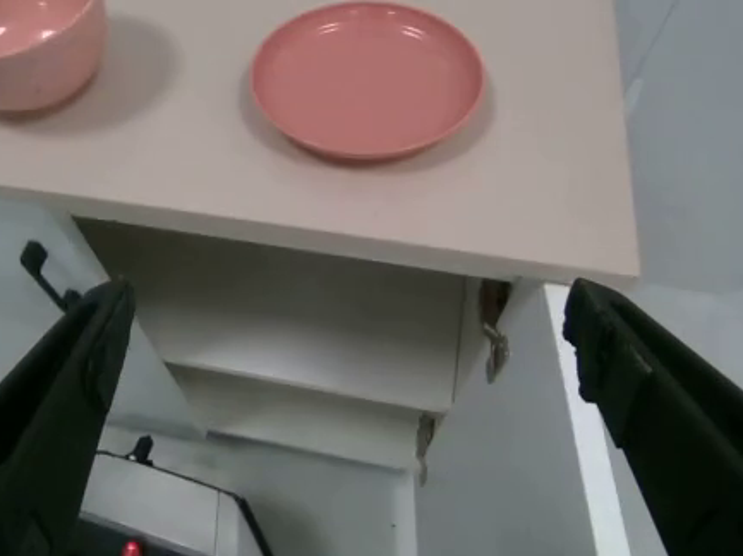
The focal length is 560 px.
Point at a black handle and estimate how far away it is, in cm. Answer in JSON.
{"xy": [33, 256], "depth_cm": 47.8}
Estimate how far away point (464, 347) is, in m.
0.644
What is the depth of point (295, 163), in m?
0.388
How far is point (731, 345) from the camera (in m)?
1.080
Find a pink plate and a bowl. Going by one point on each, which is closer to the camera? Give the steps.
Pink plate: at (369, 76), depth ≈ 42.7 cm
Bowl: at (30, 48), depth ≈ 35.3 cm
Compare the depths: 35.3 < 42.7
Closer: bowl
